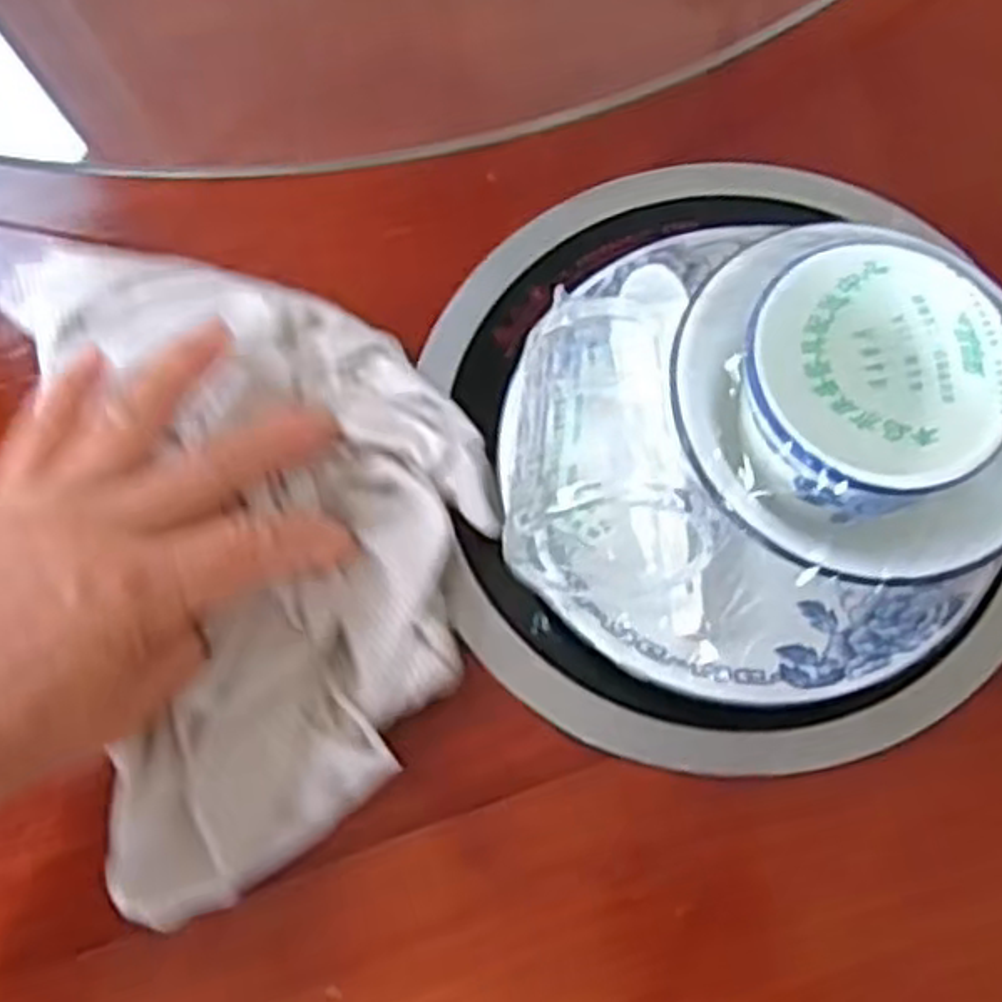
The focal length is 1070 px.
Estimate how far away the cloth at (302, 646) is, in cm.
34.3
